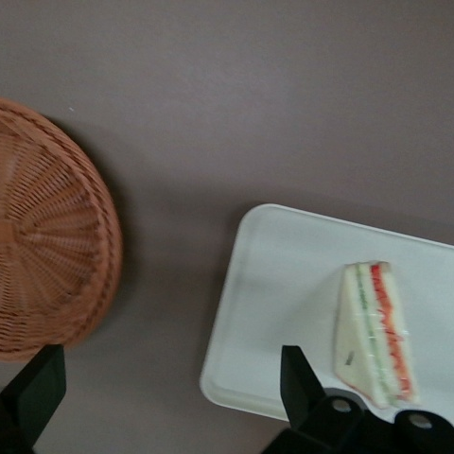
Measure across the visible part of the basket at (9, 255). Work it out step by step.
Actual size ≈ 28.4 cm
Edges: (9, 101), (9, 359)
Size in pixels = 359 − 101 = 258 px
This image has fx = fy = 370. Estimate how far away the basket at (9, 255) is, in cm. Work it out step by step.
Distance = focal length × actual size ÷ size in pixels = 370 × 28.4 ÷ 258 = 40.7 cm
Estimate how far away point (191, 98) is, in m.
0.387
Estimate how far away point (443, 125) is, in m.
0.374
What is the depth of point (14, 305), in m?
0.451
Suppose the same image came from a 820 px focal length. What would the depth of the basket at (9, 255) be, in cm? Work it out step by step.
Distance = focal length × actual size ÷ size in pixels = 820 × 28.4 ÷ 258 = 90.3 cm
